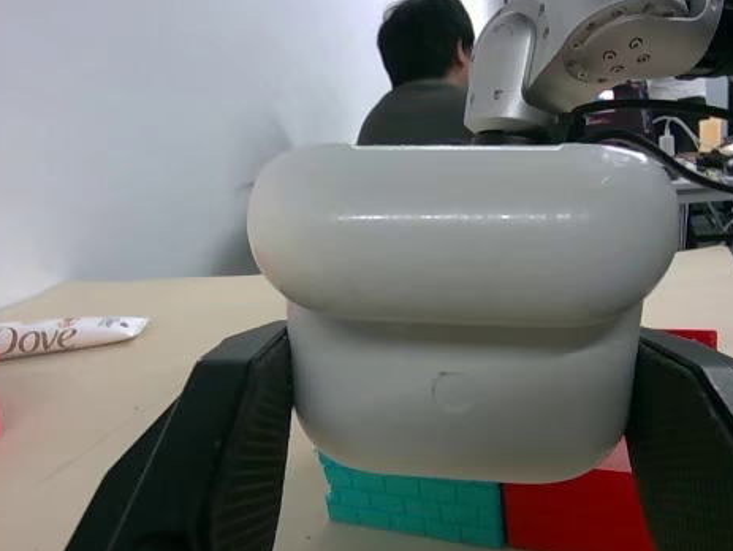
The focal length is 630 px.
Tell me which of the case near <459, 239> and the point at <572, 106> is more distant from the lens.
the point at <572, 106>

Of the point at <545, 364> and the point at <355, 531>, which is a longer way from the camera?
the point at <355, 531>

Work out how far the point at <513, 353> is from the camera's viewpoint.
0.081 metres

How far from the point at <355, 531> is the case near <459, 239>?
0.224 metres

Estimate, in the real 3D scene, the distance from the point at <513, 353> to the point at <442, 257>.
0.017 metres

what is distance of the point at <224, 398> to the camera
0.074 metres

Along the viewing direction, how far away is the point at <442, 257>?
0.075 metres

